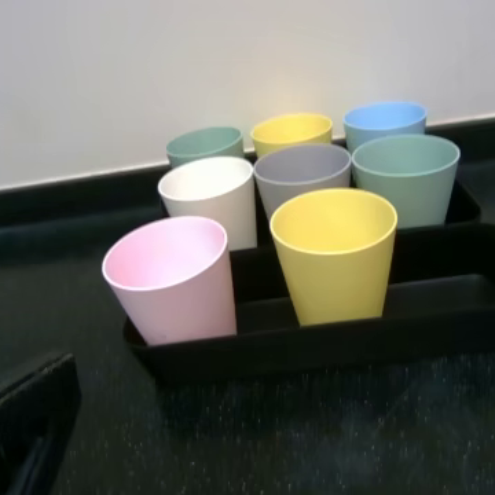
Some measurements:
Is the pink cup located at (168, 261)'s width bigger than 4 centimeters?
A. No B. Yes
B
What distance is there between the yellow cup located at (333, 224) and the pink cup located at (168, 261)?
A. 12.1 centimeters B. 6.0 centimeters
A
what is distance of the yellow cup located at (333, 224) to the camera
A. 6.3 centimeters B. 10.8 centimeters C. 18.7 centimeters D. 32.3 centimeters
D
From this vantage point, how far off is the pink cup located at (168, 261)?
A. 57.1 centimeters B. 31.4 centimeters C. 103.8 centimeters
B
